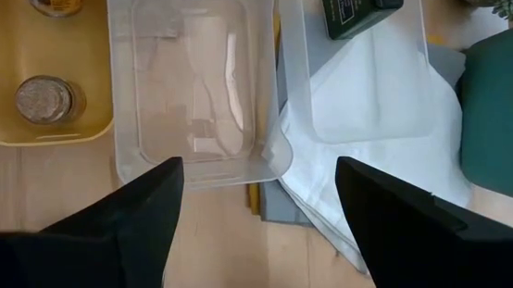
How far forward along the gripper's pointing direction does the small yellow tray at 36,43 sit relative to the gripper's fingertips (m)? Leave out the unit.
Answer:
0.191
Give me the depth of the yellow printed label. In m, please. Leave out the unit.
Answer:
0.238
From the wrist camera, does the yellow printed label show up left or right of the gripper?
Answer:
left
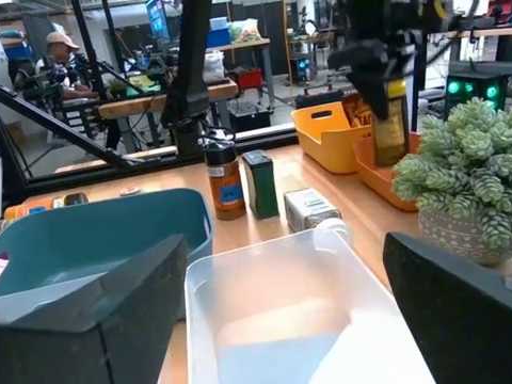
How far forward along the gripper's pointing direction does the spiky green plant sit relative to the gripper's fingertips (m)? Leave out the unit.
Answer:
0.167
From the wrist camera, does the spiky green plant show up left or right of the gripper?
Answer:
right
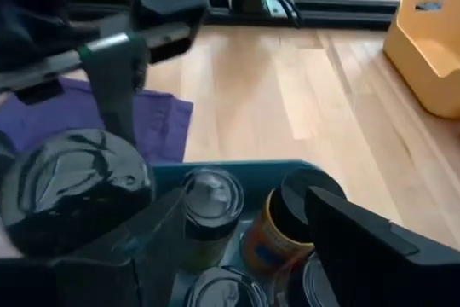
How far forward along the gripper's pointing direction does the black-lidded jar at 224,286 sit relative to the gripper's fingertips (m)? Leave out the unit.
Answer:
0.013
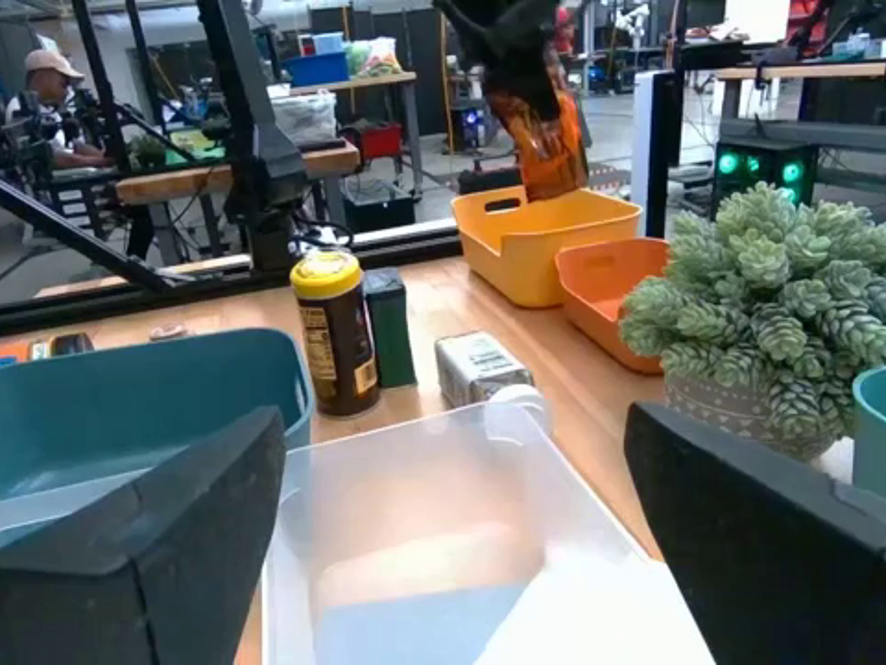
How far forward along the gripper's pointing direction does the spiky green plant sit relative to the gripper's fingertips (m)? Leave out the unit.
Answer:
0.171
